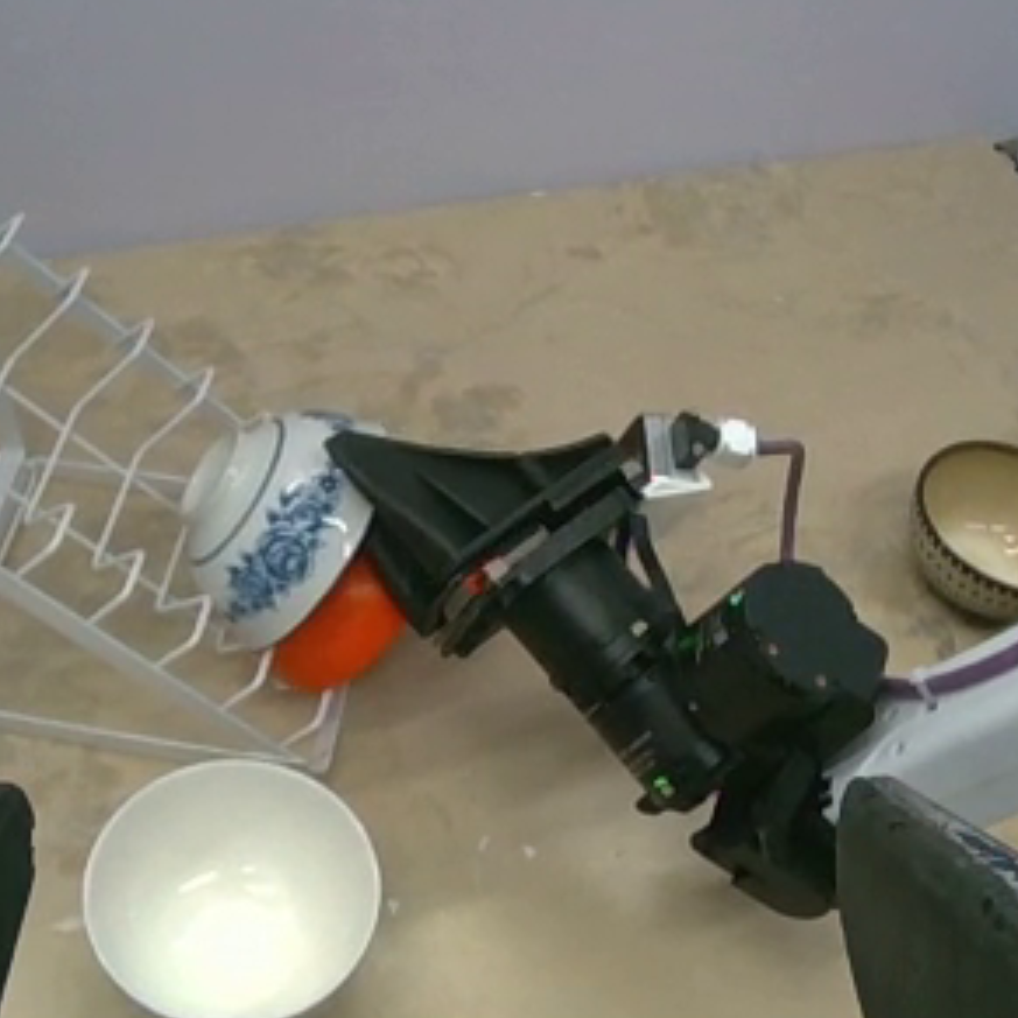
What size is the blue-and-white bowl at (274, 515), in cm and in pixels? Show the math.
Actual span ≈ 10.4 cm
Edge pixels: (265, 646), (283, 412)
Span in the image = √((283 - 265)² + (646 - 412)²) = 235 px
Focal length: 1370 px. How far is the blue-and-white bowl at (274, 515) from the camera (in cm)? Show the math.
Depth = focal length × actual span / span in the image = 1370 × 10.4 / 235 = 60.6 cm
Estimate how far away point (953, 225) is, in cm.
103.1
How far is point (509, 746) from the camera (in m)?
0.685
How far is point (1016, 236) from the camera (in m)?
1.035
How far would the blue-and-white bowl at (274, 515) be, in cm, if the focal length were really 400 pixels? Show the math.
Depth = focal length × actual span / span in the image = 400 × 10.4 / 235 = 17.7 cm
